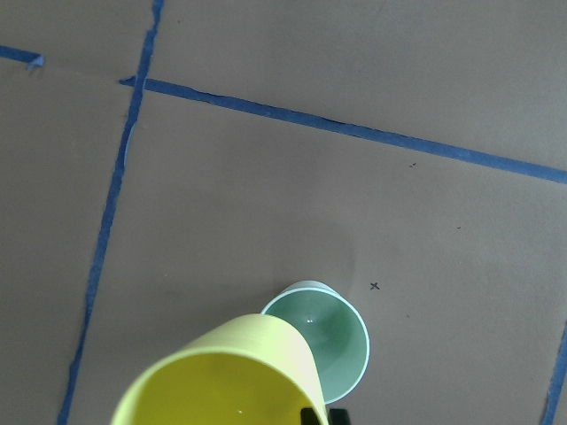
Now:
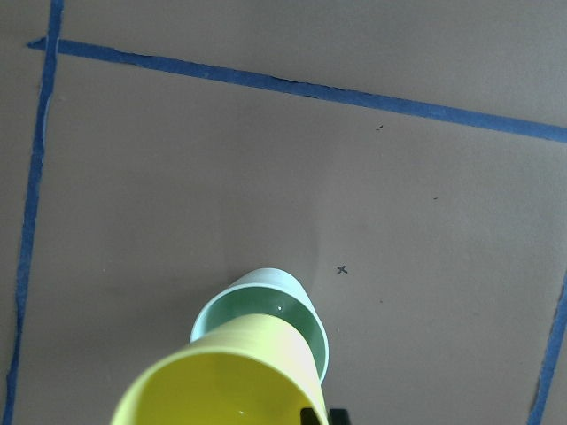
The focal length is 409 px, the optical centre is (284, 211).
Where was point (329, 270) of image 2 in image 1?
[363, 286]
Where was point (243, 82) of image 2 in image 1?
[298, 121]
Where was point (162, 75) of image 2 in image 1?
[230, 112]
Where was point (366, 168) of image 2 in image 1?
[400, 199]
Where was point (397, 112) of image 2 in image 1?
[428, 153]
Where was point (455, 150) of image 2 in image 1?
[477, 187]
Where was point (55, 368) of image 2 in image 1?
[115, 361]
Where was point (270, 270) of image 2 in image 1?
[311, 282]
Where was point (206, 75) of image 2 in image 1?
[268, 114]
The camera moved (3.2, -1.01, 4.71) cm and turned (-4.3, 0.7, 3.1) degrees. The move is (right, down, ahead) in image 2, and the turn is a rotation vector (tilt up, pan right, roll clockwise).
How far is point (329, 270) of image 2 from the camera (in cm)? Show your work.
In image 1: (363, 286)
Lens distortion: small
Without the rotation = (363, 286) rotated by (4.3, -0.7, -3.1) degrees = (360, 250)
Parallax in x = 360 - 329 = 31 px
Pixels from centre = 360 - 284 = 76 px
Depth = (focal length * move right - pixels from centre * move ahead) / parallax = (409 * 3.2 - 76 * 4.71) / 31 = (1308.8 - 357.96) / 31 = 950.84 / 31 = 30.7 cm
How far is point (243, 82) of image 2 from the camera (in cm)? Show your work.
In image 1: (298, 121)
Lens distortion: small
Without the rotation = (298, 121) rotated by (4.3, -0.7, -3.1) degrees = (287, 88)
Parallax in x = 287 - 243 = 44 px
Pixels from centre = 287 - 284 = 3 px
Depth = (focal length * move right - pixels from centre * move ahead) / parallax = (409 * 3.2 - 3 * 4.71) / 44 = (1308.8 - 14.13) / 44 = 1294.67 / 44 = 29.4 cm
